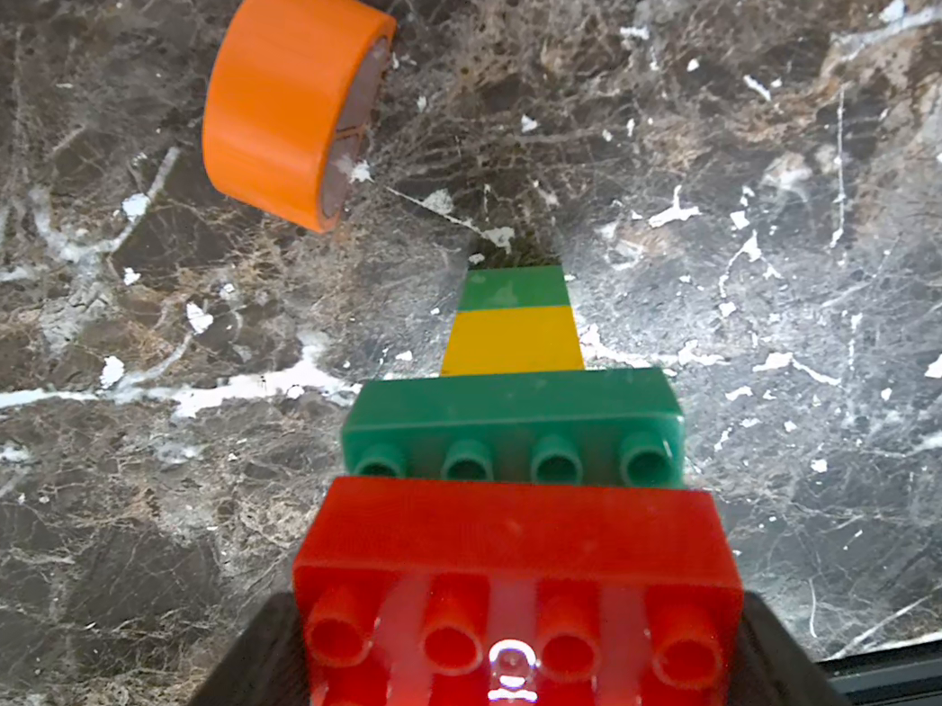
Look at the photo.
> For alignment with the red brick at [515, 549], how should the TCP move across and up or down in its own frame (millimetres)?
Right 1 millimetre, then up 17 millimetres.
